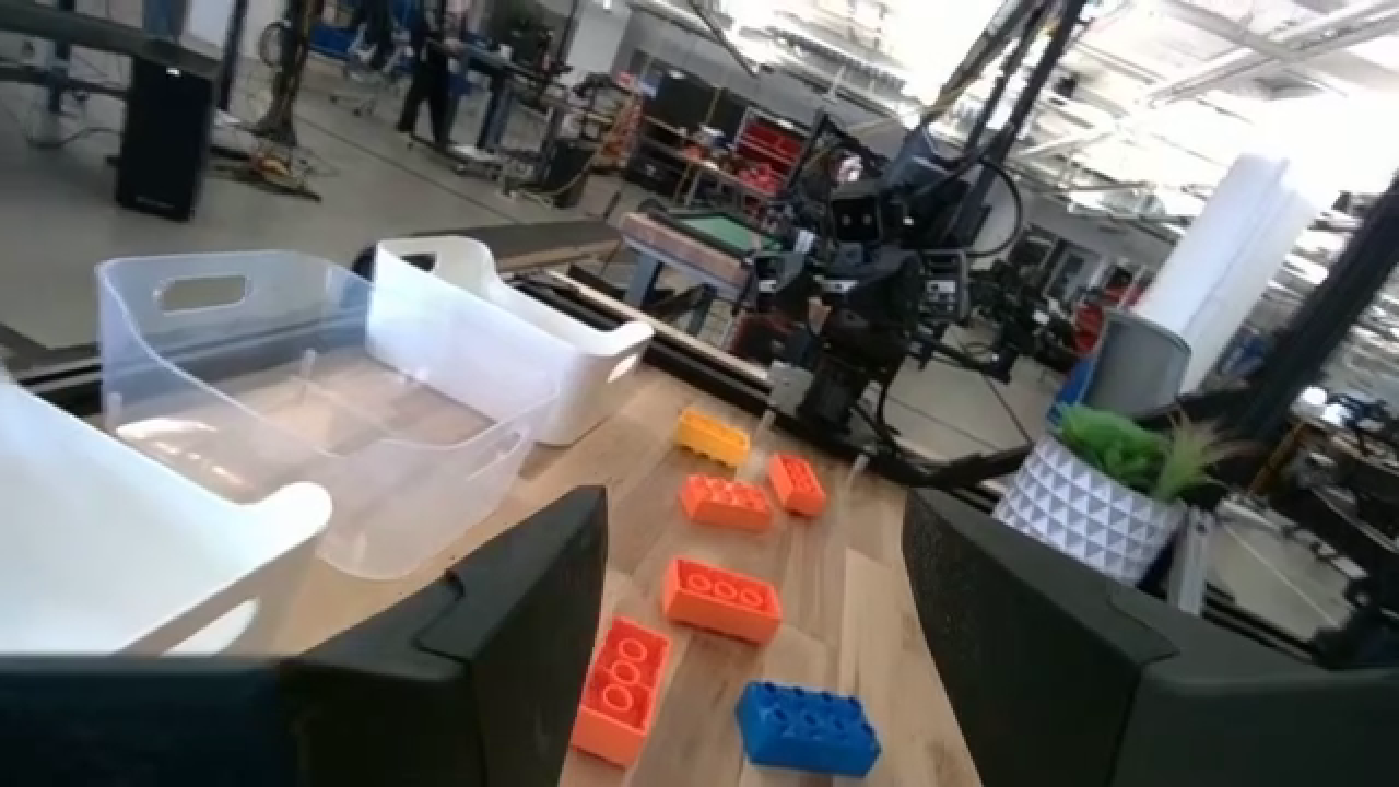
Query: Is the orange three-stud block seen at (715,600) wider than what fits between fingers that open to 20 millimeters? True or false?
Result: True.
Query: Moving the orange three-stud block seen at (715,600) toward the small blue studded plastic brick seen at (809,733): up or down, as seen in the picture?
Result: Down.
Query: Seen from the camera, does the orange-yellow block seen at (726,503) appear closer or farther than the small blue studded plastic brick seen at (809,733)?
Result: Farther.
Query: For moving the orange-yellow block seen at (726,503) to the small blue studded plastic brick seen at (809,733), state the direction in the image: up or down.
Result: Down.
